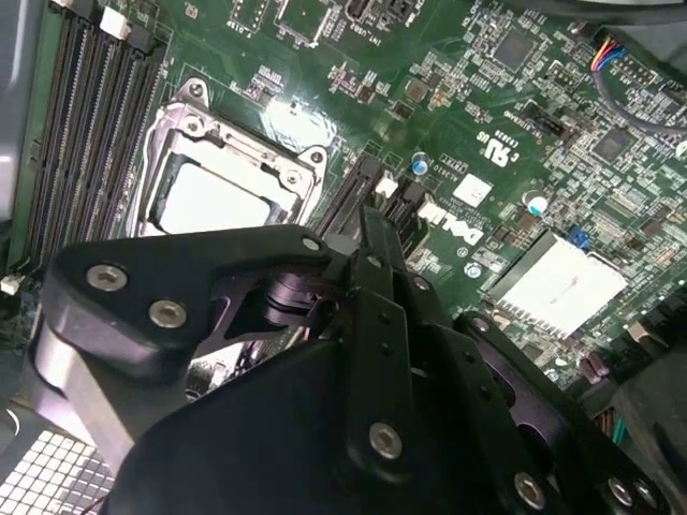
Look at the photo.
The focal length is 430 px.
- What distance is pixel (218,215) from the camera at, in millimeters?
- 195 millimeters.
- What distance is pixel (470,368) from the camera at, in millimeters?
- 93 millimeters.
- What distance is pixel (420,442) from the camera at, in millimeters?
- 68 millimeters.
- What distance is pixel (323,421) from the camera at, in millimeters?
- 71 millimeters.
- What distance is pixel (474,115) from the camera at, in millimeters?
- 171 millimeters.
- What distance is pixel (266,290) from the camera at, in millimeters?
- 113 millimeters.
